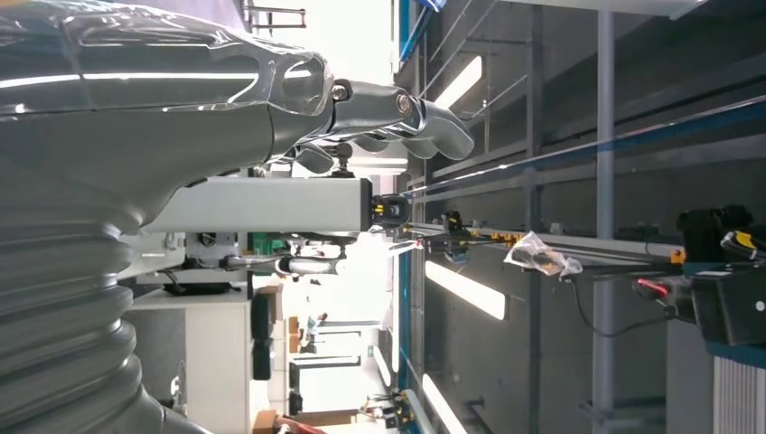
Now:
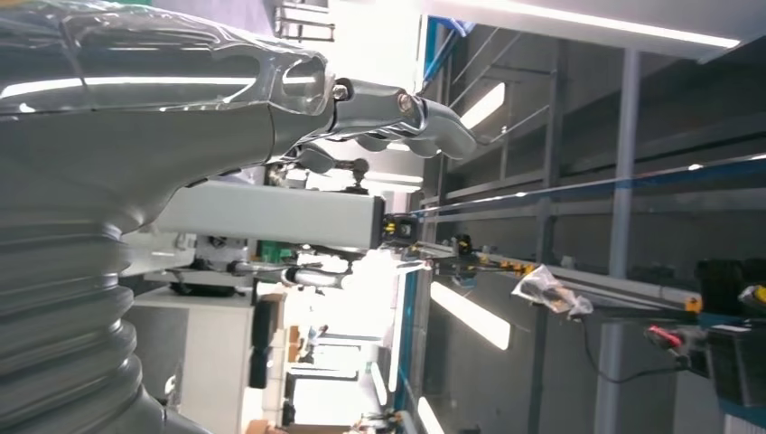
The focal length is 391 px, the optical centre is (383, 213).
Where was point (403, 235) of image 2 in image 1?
[392, 215]
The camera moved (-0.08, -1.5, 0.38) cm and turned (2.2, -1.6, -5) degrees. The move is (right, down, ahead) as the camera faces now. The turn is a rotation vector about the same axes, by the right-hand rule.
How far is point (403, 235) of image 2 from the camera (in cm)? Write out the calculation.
Match in image 1: (392, 215)
Lens distortion: small
With the camera's turn undone = (392, 215) rotated by (-2.2, 1.6, 5) degrees = (402, 231)
Parallax in y = 231 − 235 = -4 px, too small to triangulate
Depth by eye ≈ 172.9 cm
